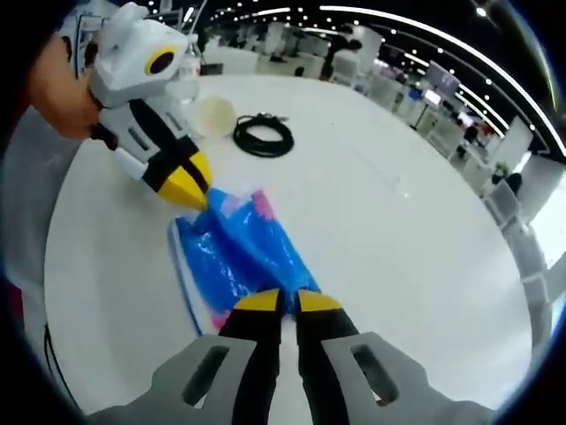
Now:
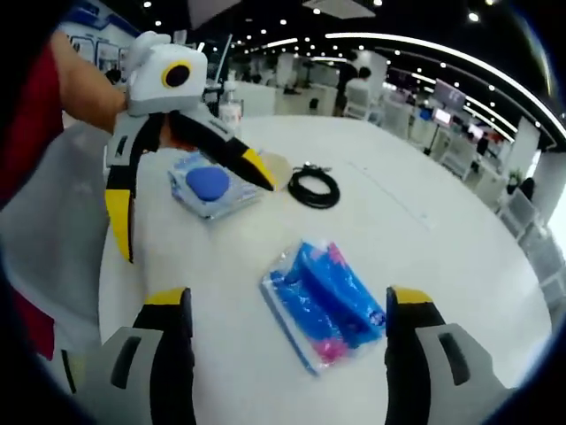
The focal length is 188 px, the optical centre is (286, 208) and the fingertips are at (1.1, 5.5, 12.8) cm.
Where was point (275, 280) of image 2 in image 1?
[181, 228]
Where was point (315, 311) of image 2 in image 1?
[221, 271]
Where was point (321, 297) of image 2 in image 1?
[234, 255]
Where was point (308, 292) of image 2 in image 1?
[218, 247]
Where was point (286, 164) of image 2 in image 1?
[231, 110]
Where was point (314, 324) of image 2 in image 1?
[217, 288]
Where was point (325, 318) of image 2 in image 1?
[230, 281]
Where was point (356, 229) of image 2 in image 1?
[305, 182]
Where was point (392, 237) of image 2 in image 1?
[350, 196]
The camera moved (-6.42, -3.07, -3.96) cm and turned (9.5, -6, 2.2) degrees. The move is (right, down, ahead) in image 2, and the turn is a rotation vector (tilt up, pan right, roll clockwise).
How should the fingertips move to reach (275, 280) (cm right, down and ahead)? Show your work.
Match in image 1: (181, 228)
Lens distortion: too large to triangulate
Estimated depth: about 19.6 cm
Right of the camera: about -1.3 cm
Down from the camera: about 7.9 cm
Offset = (right, down, depth) - fingertips = (-1.3, 7.9, 19.6) - (1.1, 5.5, 12.8) = (-2.4, 2.4, 6.8) cm
Between the fingers? no
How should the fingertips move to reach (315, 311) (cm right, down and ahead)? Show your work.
Match in image 1: (221, 271)
Lens distortion: too large to triangulate
Estimated depth: about 17.2 cm
Right of the camera: about 2.9 cm
Down from the camera: about 10.6 cm
Offset = (right, down, depth) - fingertips = (2.9, 10.6, 17.2) - (1.1, 5.5, 12.8) = (1.8, 5.1, 4.4) cm
Between the fingers? no
